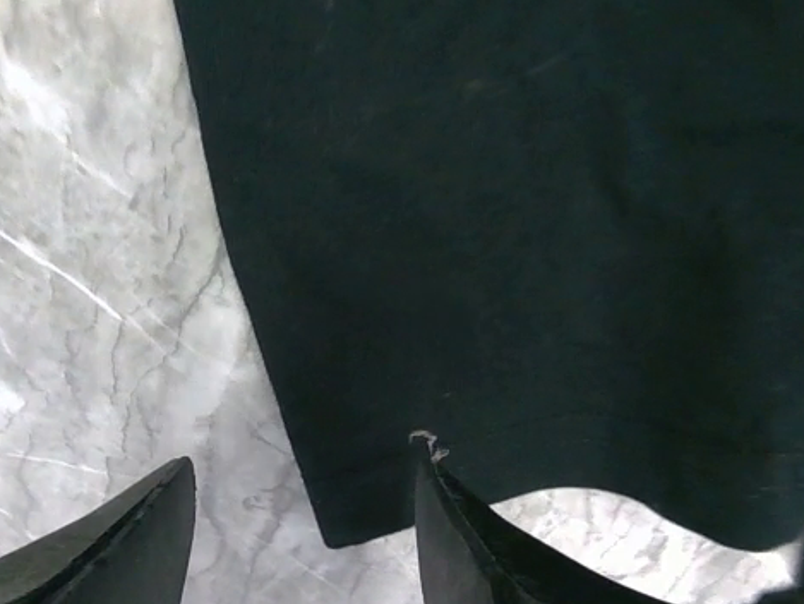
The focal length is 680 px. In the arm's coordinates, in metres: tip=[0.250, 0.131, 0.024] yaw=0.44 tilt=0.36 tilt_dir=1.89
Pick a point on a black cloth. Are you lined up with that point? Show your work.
Black cloth: pixel (542, 222)
Going straight down, the gripper lands at: (301, 436)
Gap right in the picture ~ 0.051 m
Gap up in the picture ~ 0.051 m
Picture right, in the arm's axes = (cos(yaw), sin(yaw)) = (cos(0.44), sin(0.44)) = (0.905, 0.426)
Picture up, in the arm's axes = (-sin(yaw), cos(yaw)) = (-0.426, 0.905)
Move = gap right * picture right + gap up * picture up = 0.051 * (0.905, 0.426) + 0.051 * (-0.426, 0.905) = (0.024, 0.068) m
Goal = tip + move = (0.250, 0.131) + (0.024, 0.068) = (0.274, 0.199) m
Distance to move = sqrt(0.024**2 + 0.068**2) = 0.072 m
Lined up (within 0.02 m)? 0.072 >= 0.02, so no
